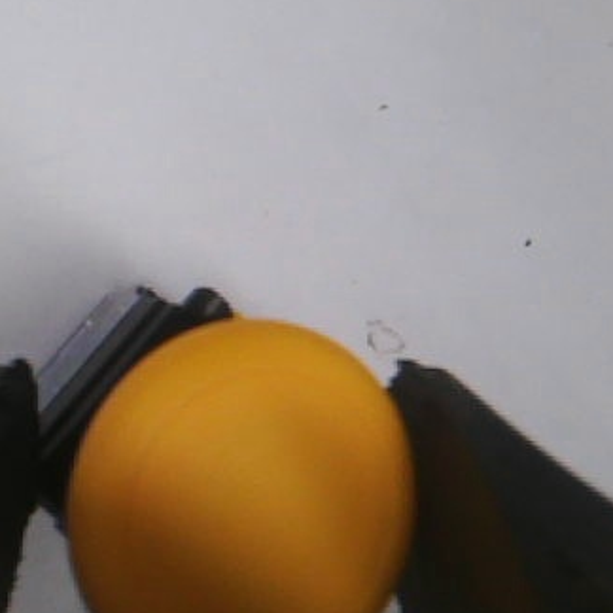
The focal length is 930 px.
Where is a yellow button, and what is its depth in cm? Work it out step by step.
Pixel: (239, 509)
Endpoints: (69, 500), (413, 500)
Span in pixels = 413 - 69 = 344 px
True span: about 3.8 cm
Depth = focal length * true span / span in pixels = 930 * 3.8 / 344 = 10.3 cm
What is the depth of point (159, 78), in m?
0.17
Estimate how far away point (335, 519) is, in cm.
9.8
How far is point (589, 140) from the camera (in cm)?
20.8
